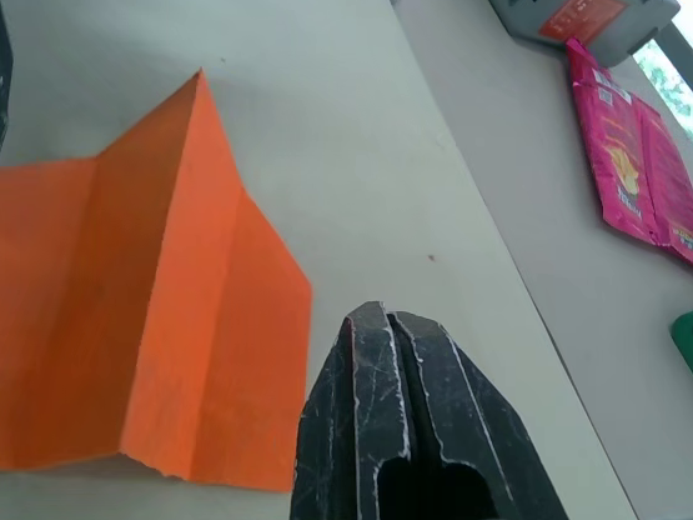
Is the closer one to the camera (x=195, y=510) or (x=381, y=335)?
(x=381, y=335)

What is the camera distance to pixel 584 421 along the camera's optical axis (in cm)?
25.7

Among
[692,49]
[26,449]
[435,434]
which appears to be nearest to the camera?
[435,434]

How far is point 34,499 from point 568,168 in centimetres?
39.2

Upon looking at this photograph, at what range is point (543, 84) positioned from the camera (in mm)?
445

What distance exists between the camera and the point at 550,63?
1.577ft

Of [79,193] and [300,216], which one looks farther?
[300,216]

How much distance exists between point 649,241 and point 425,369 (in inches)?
15.65

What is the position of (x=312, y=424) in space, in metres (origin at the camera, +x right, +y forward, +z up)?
(-0.004, 0.065, -0.022)

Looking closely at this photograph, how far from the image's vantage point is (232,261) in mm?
176

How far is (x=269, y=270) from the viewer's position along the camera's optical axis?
0.183 meters

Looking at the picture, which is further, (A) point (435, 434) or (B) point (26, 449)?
(B) point (26, 449)

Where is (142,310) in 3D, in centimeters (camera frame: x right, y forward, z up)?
(-5.2, 12.6, -1.3)

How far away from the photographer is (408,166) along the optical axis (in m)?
0.284

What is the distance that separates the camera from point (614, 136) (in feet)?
1.437

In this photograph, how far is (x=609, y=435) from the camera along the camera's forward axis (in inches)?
10.34

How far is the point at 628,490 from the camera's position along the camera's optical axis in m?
0.250

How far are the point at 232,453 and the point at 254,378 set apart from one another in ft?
0.085

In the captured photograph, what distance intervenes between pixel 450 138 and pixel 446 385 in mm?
278

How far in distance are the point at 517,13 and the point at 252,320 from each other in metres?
0.424

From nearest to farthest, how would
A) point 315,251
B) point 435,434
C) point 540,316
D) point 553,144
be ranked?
point 435,434 < point 315,251 < point 540,316 < point 553,144

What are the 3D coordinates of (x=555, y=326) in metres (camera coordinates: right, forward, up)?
(0.122, 0.284, -0.039)
